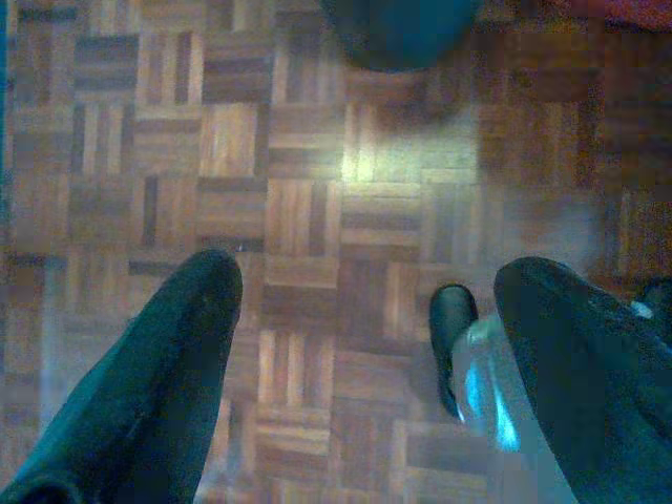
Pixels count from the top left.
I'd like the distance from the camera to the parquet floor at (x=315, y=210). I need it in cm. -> 67.1 centimeters.
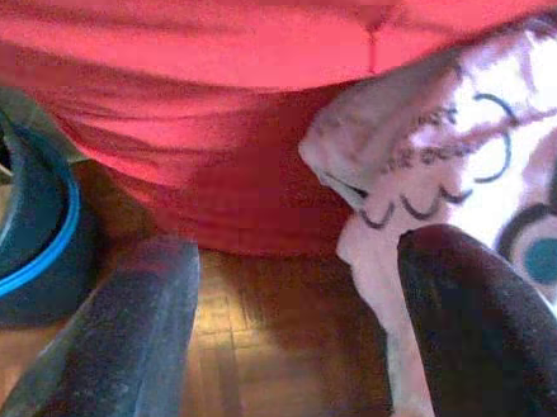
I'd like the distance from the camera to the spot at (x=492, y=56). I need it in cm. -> 30.3 centimeters.
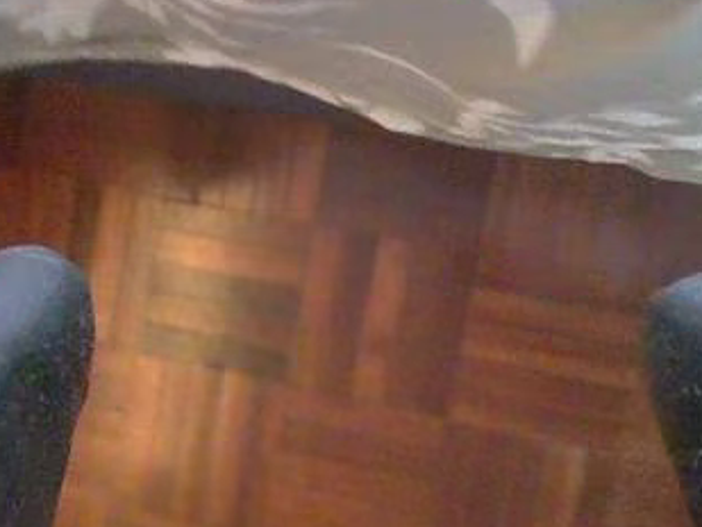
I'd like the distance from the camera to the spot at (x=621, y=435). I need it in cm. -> 72.8 centimeters.
